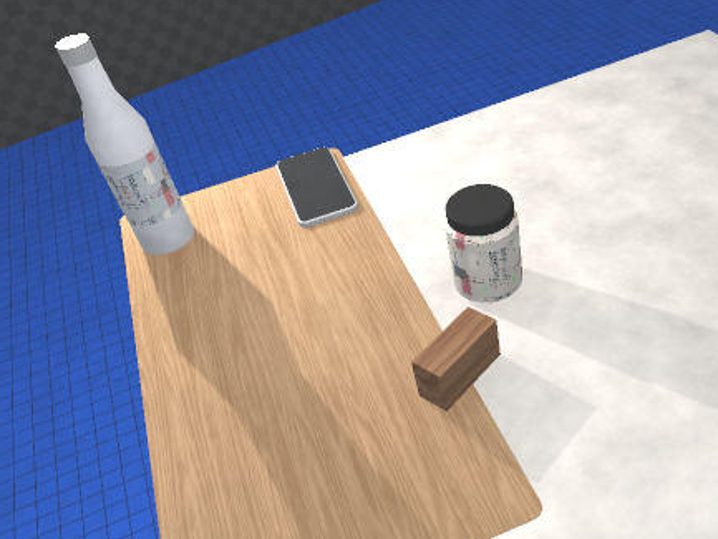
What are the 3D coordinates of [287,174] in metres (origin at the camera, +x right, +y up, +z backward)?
(-0.082, 0.110, -0.929)

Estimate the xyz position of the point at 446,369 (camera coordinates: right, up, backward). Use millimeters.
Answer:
(70, -79, -599)

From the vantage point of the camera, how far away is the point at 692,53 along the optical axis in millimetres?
980

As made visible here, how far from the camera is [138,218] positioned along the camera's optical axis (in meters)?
0.84

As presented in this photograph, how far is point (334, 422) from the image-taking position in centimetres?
64.0

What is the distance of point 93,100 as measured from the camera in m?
0.77

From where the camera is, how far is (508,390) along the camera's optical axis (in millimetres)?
625

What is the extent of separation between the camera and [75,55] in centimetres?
74.2

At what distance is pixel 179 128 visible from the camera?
288.1cm

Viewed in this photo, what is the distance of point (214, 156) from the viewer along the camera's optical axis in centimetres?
268.1

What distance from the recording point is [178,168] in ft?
8.76
